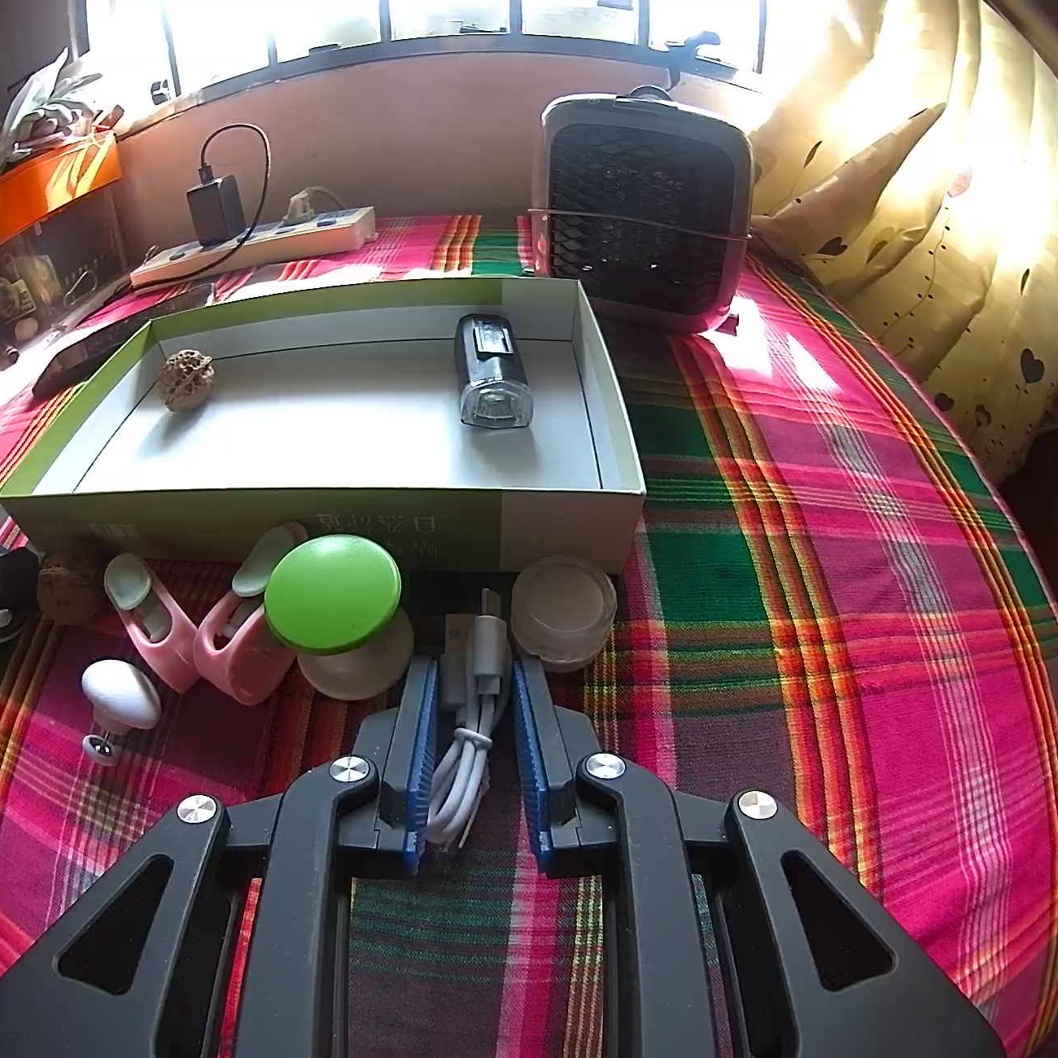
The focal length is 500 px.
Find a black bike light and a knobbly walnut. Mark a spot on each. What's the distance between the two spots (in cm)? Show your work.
Black bike light: at (494, 371), depth: about 18.0 cm
Knobbly walnut: at (186, 379), depth: about 19.9 cm
Difference in the image plane: about 14.2 cm
Depth difference = 19.9 - 18.0 = 1.9 cm
Distance = sqrt(difference in the image plane^2 + depth difference^2) = sqrt(14.2^2 + 1.9^2) = 14.3 cm
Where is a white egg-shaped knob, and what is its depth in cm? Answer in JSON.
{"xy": [120, 692], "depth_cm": 10.5}
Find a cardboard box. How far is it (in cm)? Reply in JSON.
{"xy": [327, 522], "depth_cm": 13.1}
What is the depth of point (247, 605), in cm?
12.1
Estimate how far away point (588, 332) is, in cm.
18.8
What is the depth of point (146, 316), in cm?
29.7
